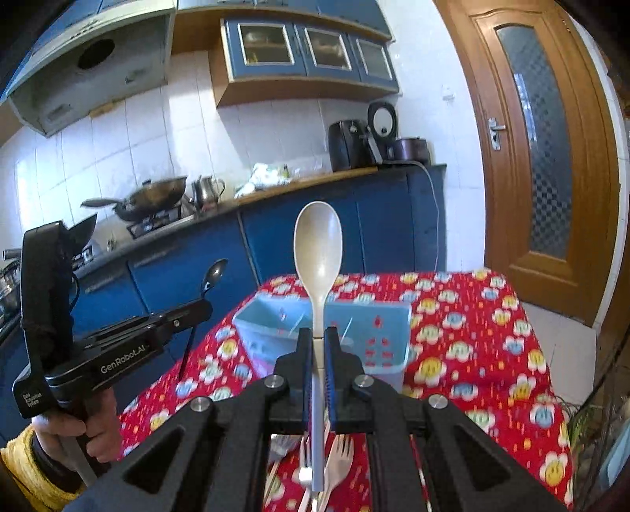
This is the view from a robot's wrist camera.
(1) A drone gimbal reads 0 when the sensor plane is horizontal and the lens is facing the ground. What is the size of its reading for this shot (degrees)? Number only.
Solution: 71
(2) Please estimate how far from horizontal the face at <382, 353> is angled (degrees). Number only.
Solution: 83
